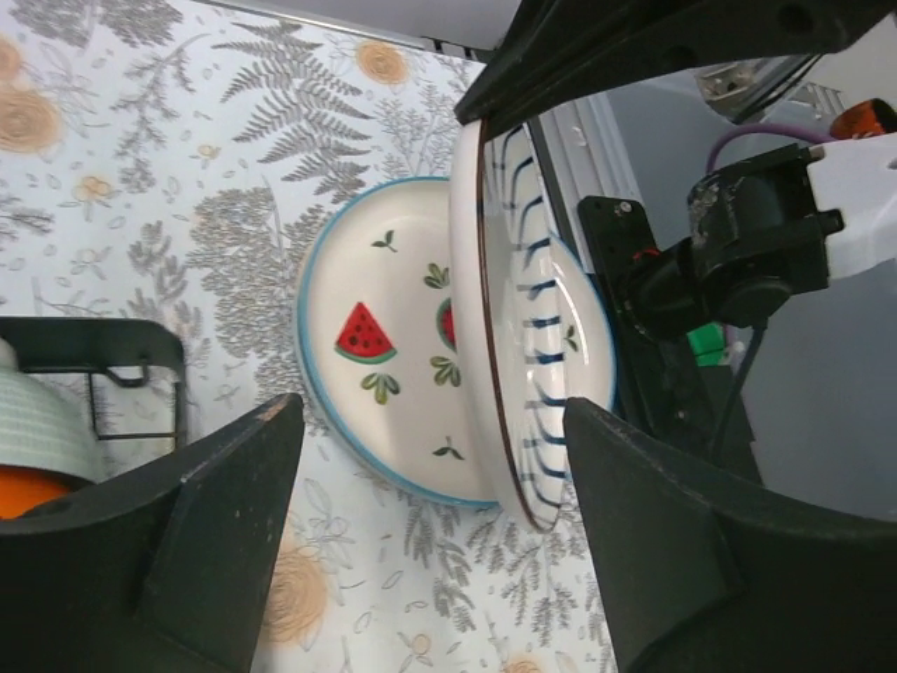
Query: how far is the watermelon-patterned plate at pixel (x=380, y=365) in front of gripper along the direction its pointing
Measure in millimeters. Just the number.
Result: 107
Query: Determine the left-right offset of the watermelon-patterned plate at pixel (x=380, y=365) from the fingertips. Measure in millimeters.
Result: left 31
